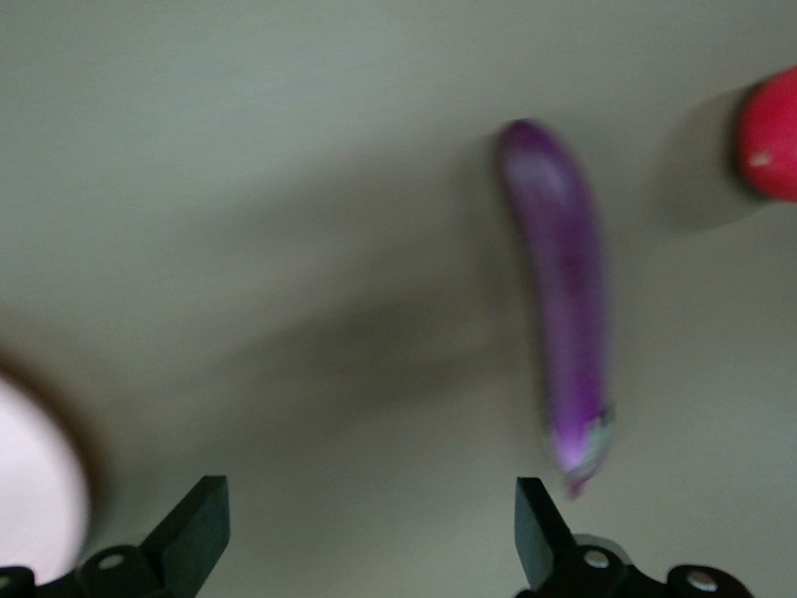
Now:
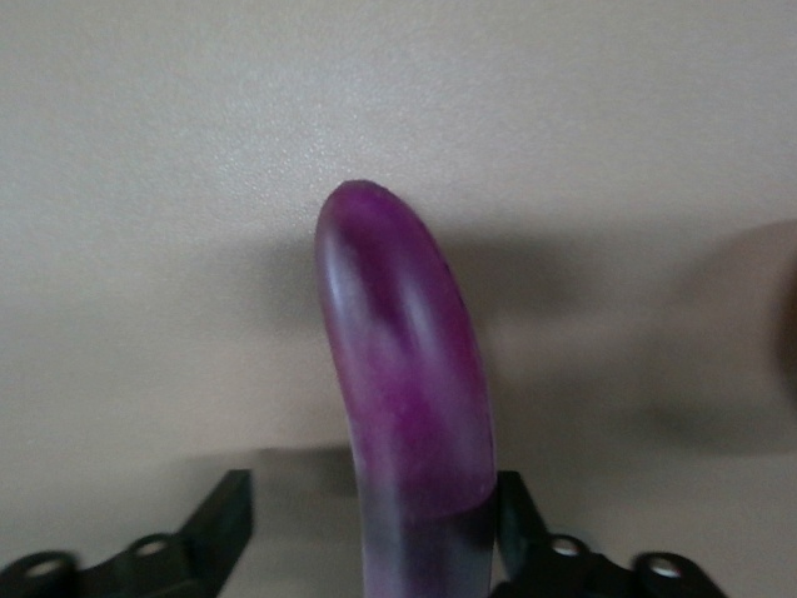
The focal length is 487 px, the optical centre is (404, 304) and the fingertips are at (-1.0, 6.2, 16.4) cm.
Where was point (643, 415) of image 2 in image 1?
[655, 204]
